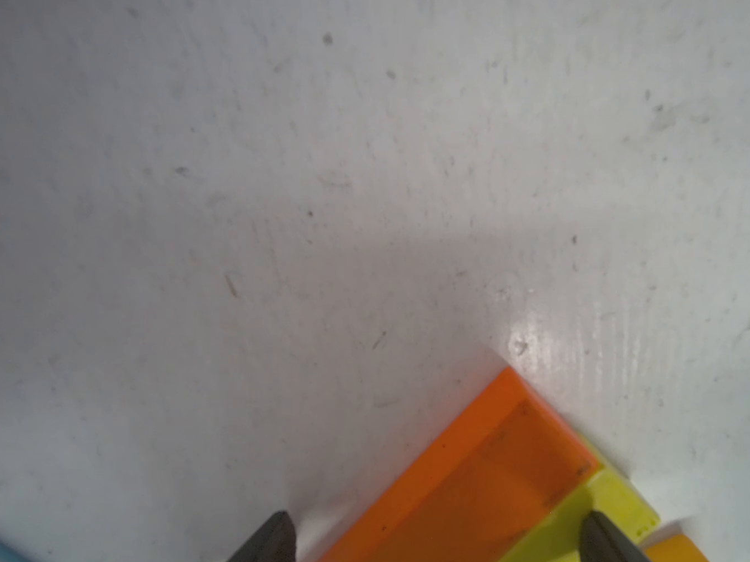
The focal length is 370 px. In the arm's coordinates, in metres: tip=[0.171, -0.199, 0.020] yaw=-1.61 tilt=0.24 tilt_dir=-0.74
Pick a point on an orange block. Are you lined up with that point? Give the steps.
Orange block: pixel (508, 458)
Where the gripper would land: (417, 520)
Error right in the image ≈ 0.020 m
Error up in the image ≈ 0.020 m
Image right, in the arm's axes = (cos(yaw), sin(yaw)) = (cos(-1.61), sin(-1.61)) = (-0.039, -0.999)
Image up, in the arm's axes = (-sin(yaw), cos(yaw)) = (0.999, -0.039)
Move = error right × image right + error up × image up = 0.020 × (-0.039, -0.999) + 0.020 × (0.999, -0.039) = (0.019, -0.021) m
Goal = tip + move = (0.171, -0.199) + (0.019, -0.021) = (0.190, -0.220) m
Distance to move = √(0.019² + (-0.021)²) = 0.028 m
Lined up (within 0.02 m)? 0.028 ≥ 0.02, so no
